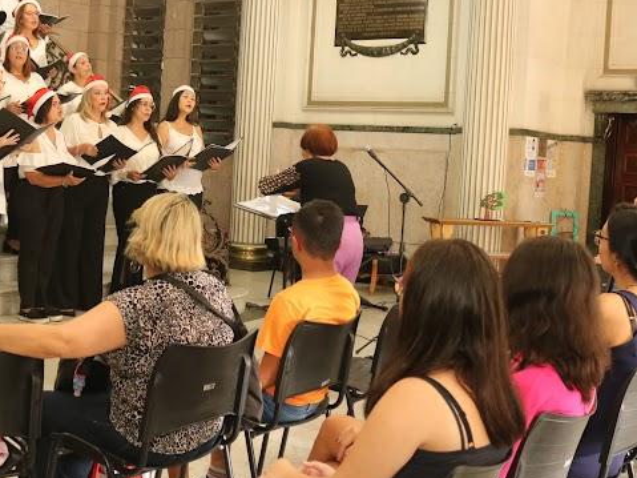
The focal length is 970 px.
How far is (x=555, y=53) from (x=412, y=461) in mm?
8652

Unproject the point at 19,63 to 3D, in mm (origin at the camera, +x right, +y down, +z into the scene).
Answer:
(-2007, -1179, 6351)

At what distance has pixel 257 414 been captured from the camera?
315 cm

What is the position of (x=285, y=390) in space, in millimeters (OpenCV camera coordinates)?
(-113, 507, 3284)

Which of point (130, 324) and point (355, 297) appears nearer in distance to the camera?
point (130, 324)

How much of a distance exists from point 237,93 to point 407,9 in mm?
2090

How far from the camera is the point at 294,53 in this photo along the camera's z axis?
10.8 m

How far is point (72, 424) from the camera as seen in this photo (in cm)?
283

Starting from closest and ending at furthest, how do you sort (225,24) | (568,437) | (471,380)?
(471,380) < (568,437) < (225,24)

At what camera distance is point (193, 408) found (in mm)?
2799

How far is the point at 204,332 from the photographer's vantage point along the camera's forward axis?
2798mm

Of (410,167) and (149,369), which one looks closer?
(149,369)

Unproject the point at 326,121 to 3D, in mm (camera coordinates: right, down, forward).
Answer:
(85, -1279, 10642)

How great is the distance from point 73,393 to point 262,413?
0.67m

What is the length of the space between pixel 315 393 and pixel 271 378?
0.99 ft

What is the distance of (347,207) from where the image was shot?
6317mm

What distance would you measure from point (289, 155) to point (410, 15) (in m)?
1.99

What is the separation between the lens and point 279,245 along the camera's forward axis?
8.60 m

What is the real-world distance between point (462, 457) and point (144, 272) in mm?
1349

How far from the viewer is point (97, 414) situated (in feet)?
9.37

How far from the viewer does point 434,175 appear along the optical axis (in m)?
9.95

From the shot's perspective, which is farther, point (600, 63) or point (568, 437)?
point (600, 63)

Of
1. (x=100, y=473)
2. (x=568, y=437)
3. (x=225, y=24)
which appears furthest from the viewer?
(x=225, y=24)
